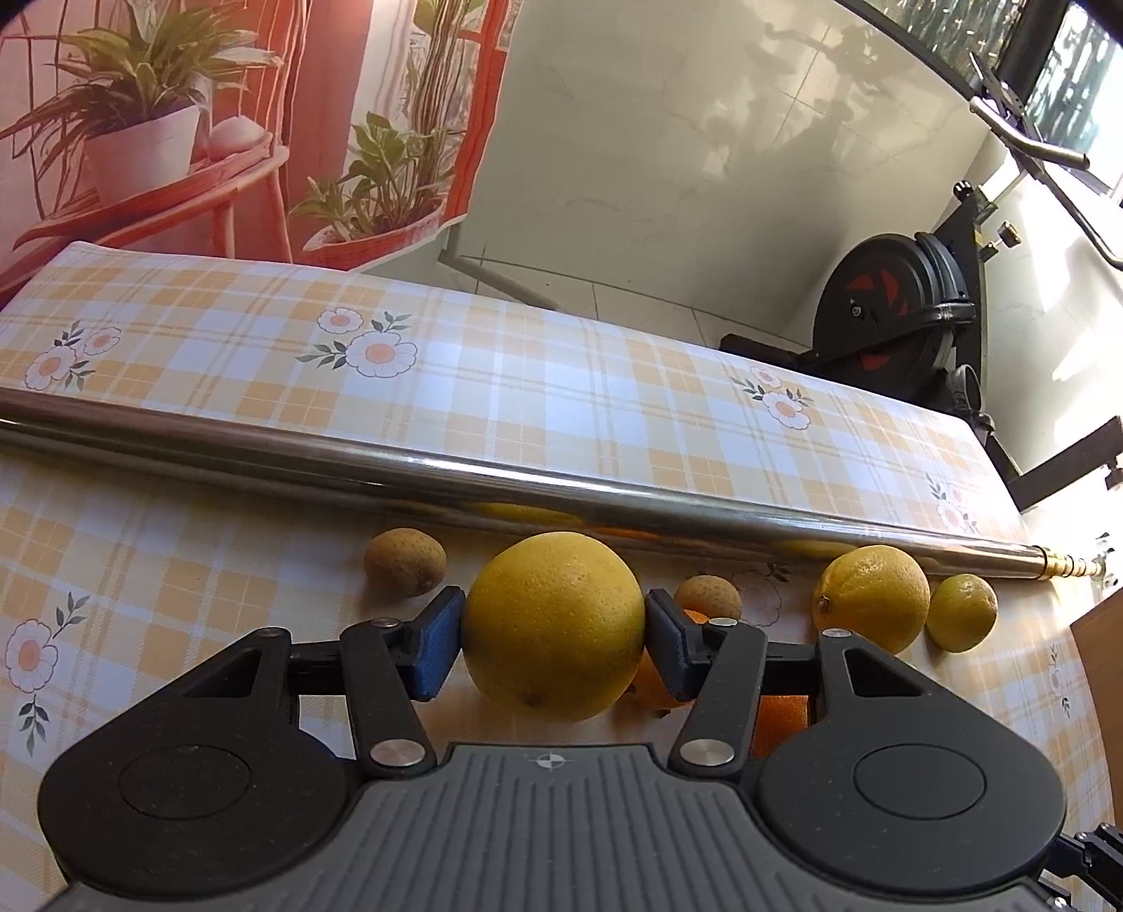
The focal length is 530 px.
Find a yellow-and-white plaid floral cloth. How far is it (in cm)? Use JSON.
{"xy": [490, 392], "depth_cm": 27.4}
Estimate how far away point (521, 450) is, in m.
0.253
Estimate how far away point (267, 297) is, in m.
0.278
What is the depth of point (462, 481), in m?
0.199
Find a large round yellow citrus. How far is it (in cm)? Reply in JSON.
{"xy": [554, 624], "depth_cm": 12.5}
